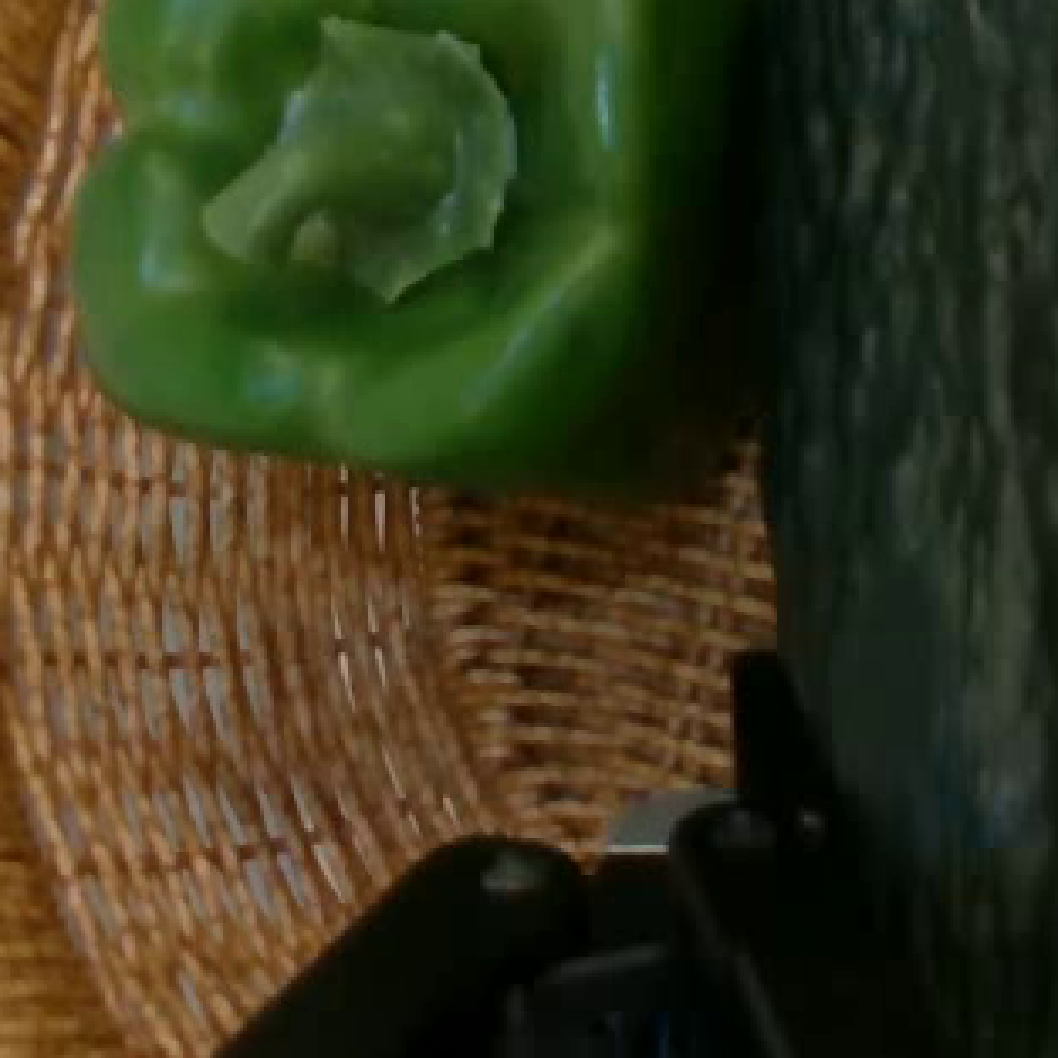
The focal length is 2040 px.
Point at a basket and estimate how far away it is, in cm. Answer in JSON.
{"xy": [160, 694], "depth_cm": 26.5}
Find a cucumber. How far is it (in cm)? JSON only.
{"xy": [948, 434], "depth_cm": 14.7}
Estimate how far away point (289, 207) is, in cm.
20.0
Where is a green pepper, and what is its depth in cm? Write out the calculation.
Location: (407, 211)
Opposite edges: (110, 150), (729, 174)
Span in pixels = √((729 - 110)² + (174 - 150)²) = 619 px
Real span ≈ 6.4 cm
Depth = focal length × real span / span in pixels = 2040 × 6.4 / 619 = 21.1 cm
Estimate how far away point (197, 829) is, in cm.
25.9
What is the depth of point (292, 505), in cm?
27.9
